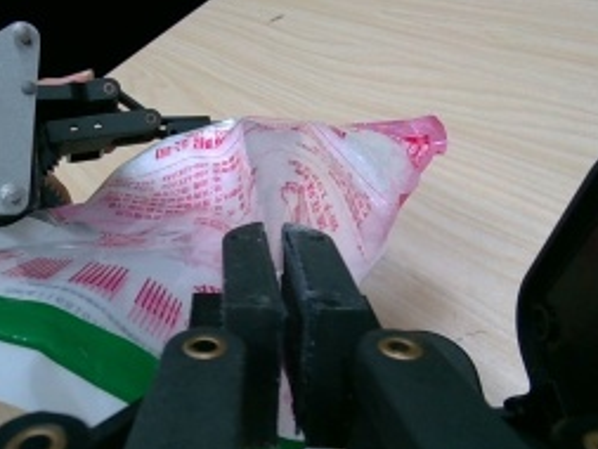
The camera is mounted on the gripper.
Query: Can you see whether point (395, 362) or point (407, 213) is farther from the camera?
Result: point (407, 213)
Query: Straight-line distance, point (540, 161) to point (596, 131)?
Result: approx. 3.7 centimetres
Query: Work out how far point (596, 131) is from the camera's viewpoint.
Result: approx. 31.8 centimetres
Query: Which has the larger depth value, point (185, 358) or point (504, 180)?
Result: point (504, 180)
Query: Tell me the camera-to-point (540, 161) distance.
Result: approx. 31.3 centimetres
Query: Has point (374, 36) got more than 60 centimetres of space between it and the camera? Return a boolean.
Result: false
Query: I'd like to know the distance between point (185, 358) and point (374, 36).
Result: approx. 40.9 centimetres
